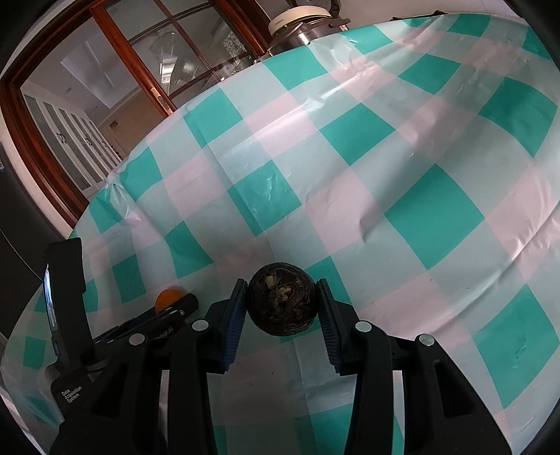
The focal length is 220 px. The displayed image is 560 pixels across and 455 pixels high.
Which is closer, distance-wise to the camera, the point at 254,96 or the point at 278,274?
the point at 278,274

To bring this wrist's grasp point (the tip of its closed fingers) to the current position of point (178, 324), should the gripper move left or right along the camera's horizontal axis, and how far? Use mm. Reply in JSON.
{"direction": "left", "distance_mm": 79}

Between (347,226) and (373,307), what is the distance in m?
0.07

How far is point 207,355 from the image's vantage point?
0.07 metres

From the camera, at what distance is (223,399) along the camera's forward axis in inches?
4.70

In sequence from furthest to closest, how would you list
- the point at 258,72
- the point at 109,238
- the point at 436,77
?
the point at 109,238, the point at 258,72, the point at 436,77

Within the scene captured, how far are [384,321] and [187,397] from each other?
112 mm

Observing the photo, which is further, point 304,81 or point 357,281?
point 304,81

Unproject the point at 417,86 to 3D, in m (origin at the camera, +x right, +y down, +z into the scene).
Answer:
(0.131, -0.140, 0.144)

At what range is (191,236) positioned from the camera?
0.22 metres

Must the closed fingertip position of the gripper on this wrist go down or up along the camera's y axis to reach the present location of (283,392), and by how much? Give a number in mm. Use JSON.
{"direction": "down", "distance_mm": 65}

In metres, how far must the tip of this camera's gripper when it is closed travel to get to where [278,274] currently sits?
0.02

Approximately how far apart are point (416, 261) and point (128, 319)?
33.1 centimetres

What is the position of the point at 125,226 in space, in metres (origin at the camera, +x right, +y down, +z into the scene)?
(-0.218, -0.007, 0.243)

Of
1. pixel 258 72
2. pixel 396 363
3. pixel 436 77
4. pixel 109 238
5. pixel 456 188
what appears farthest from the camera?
pixel 109 238

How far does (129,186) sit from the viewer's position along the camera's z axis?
0.22m

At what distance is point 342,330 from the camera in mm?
78

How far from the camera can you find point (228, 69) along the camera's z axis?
1.06m

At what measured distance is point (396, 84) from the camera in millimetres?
162

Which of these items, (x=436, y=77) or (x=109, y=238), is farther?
(x=109, y=238)

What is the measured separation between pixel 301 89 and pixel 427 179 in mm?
159

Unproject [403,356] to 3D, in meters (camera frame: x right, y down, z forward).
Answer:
(0.047, 0.049, 0.065)

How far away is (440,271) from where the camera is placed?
11.0 centimetres

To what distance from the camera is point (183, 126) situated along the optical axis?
20.9cm

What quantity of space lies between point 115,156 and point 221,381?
3.52 meters

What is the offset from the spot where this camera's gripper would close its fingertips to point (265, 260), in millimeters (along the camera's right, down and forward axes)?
(-18, -10, 73)

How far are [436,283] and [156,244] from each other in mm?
291
